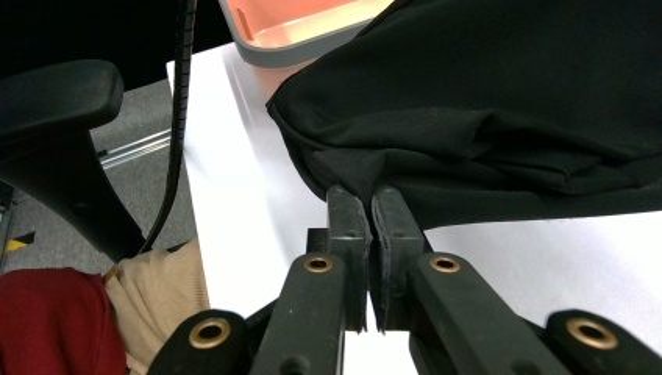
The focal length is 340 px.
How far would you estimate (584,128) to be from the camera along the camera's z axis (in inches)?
5.14

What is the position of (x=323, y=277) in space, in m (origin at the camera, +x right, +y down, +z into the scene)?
(-0.001, 0.018, 0.067)

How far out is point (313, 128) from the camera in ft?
0.45

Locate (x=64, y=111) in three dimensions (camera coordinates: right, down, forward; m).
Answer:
(-0.227, -0.064, 0.288)

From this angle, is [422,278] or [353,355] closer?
[422,278]

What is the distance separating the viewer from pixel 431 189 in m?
0.12

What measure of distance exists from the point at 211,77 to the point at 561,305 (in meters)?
0.38

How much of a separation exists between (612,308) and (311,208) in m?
0.20

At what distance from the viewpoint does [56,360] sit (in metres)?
0.27

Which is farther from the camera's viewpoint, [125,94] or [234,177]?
[125,94]

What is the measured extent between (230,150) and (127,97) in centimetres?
141.5

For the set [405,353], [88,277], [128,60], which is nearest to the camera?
[405,353]

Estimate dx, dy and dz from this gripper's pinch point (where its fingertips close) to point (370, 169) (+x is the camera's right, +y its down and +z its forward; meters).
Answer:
(0.005, -0.012, 0.000)

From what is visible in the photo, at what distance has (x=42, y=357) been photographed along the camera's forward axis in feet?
0.87

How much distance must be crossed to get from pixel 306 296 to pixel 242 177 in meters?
0.25

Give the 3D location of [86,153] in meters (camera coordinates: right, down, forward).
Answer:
(-0.258, -0.035, 0.356)

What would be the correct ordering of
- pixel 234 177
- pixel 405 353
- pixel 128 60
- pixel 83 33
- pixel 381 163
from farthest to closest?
pixel 128 60 → pixel 83 33 → pixel 234 177 → pixel 405 353 → pixel 381 163

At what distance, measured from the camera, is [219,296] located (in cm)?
23.8

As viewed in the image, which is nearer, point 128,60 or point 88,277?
point 88,277

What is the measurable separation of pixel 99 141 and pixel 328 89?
1476mm

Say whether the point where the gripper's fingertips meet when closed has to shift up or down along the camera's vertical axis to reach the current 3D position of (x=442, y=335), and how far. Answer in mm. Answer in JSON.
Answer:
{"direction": "down", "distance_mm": 18}

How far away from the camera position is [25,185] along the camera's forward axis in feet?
1.13

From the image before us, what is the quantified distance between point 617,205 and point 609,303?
0.12m

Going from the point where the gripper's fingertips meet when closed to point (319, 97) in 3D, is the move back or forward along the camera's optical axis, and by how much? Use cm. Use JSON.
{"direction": "forward", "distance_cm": 3.0}

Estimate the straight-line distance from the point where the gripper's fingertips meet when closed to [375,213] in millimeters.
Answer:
21

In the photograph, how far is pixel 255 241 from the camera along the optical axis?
10.22 inches

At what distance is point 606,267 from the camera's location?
0.21 m
